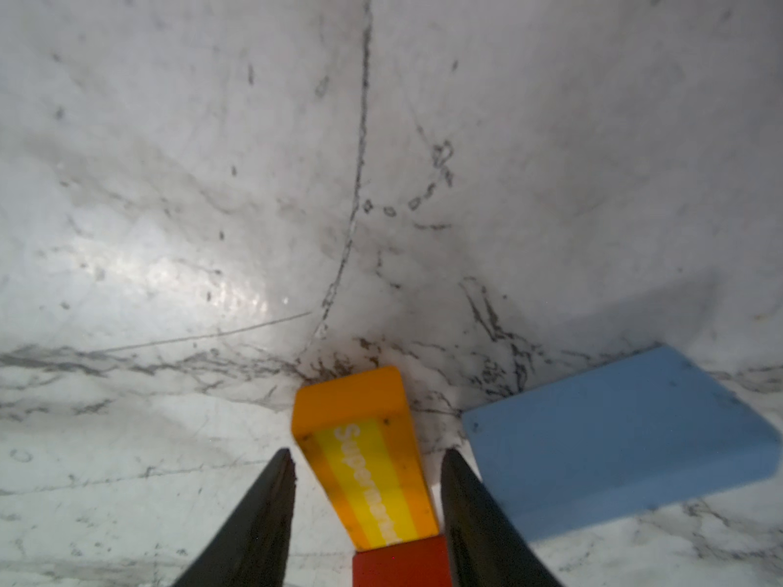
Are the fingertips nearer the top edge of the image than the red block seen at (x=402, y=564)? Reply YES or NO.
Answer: YES.
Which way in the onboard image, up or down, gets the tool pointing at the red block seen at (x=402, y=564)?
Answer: Shift down.
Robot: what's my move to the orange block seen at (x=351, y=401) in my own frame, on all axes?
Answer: Move 0.004 meters to the left, 0.027 meters up and 0.002 meters back.
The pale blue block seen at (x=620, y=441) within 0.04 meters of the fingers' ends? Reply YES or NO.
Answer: NO
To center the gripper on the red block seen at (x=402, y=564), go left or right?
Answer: I'm going with right.
